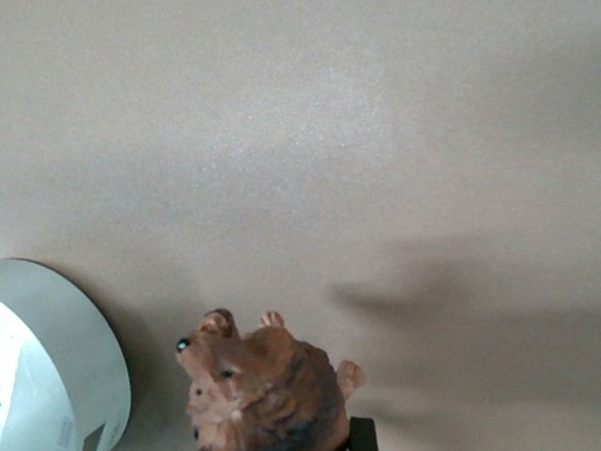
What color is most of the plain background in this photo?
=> Beige-grey
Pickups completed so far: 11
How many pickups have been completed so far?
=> So far, 11 pickups have been completed.
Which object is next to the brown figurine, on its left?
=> A pale, rounded object
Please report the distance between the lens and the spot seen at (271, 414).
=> That's 11.0cm.
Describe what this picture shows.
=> A brown, furry-looking animal figurine sits at the bottom of the view beside a pale rounded object, against a plain beige-grey background with soft shadows.
